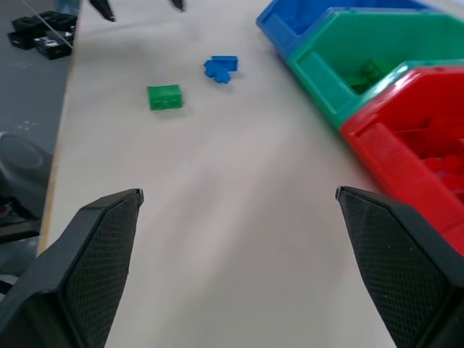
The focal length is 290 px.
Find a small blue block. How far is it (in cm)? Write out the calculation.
Position in the image: (216, 72)
Opposite edges: (204, 64), (229, 80)
Size in the image = sqrt((229 - 204)^2 + (80 - 64)^2) = 30 px
Actual size ≈ 3.3 cm
Distance from the camera = focal length * actual size / size in the image = 290 * 3.3 / 30 = 31.9 cm
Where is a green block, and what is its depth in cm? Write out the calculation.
Position in the image: (163, 97)
Opposite edges: (148, 98), (181, 96)
Size in the image = sqrt((181 - 148)^2 + (98 - 96)^2) = 33 px
Actual size ≈ 3.0 cm
Distance from the camera = focal length * actual size / size in the image = 290 * 3.0 / 33 = 26.4 cm
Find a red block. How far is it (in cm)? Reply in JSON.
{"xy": [419, 145], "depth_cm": 22.3}
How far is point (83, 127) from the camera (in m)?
0.25
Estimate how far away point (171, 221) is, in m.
0.19
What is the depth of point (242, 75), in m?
0.33
